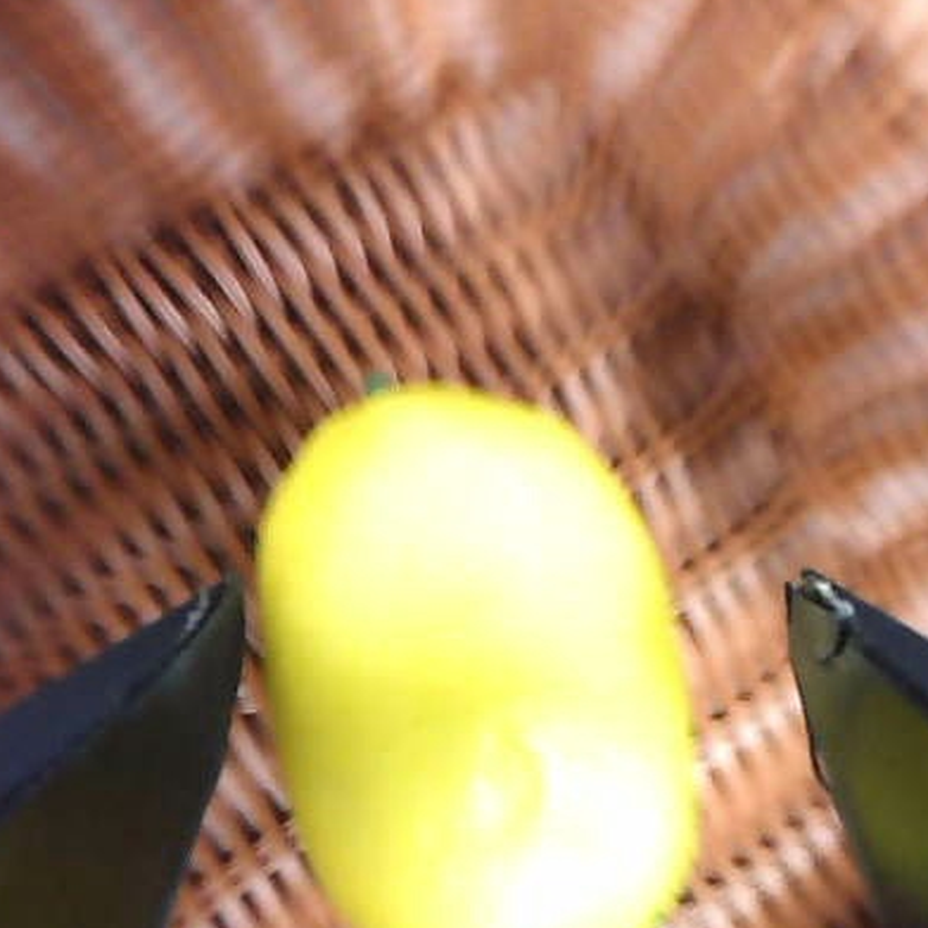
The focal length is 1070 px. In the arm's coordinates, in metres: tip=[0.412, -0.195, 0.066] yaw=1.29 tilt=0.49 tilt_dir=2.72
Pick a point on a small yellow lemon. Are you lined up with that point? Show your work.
Small yellow lemon: pixel (475, 679)
Going straight down, the gripper lands at: (520, 610)
Error right in the image ≈ -0.006 m
Error up in the image ≈ -0.007 m
Image right, in the arm's axes = (cos(yaw), sin(yaw)) = (cos(1.29), sin(1.29)) = (0.277, 0.961)
Image up, in the arm's axes = (-sin(yaw), cos(yaw)) = (-0.961, 0.277)
Move = error right × image right + error up × image up = -0.006 × (0.277, 0.961) + (-0.007) × (-0.961, 0.277) = (0.005, -0.008) m
Target = tip + move = (0.412, -0.195) + (0.005, -0.008) = (0.417, -0.203) m
Length of the move = √(0.005² + (-0.008)²) = 0.009 m
Lined up (within 0.02 m)? 0.009 < 0.02, so yes
